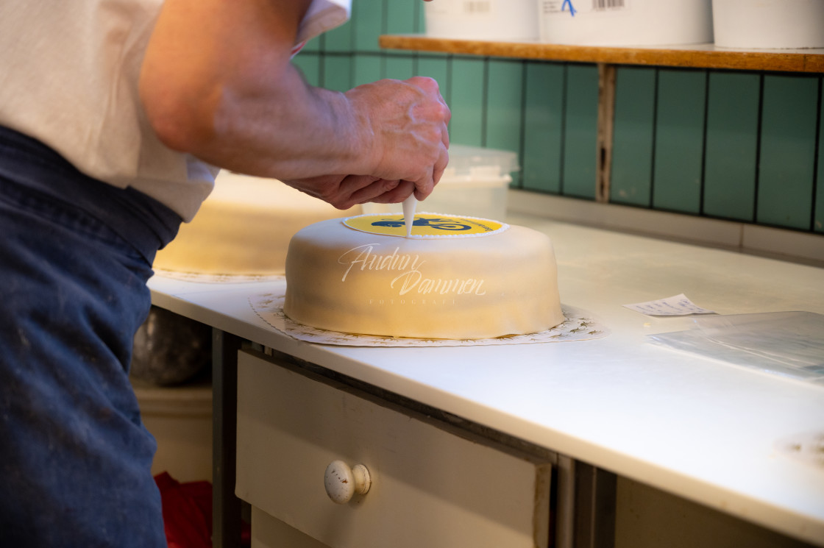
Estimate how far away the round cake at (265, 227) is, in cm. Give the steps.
Edge pixels: (154, 266), (360, 206)
Real size ~ 33.8 cm
Apparent size = sqrt((360 - 154)**2 + (266 - 206)**2) = 215 px
Focal length ~ 840 px
Depth = focal length * real size / apparent size = 840 * 33.8 / 215 = 132.1 cm
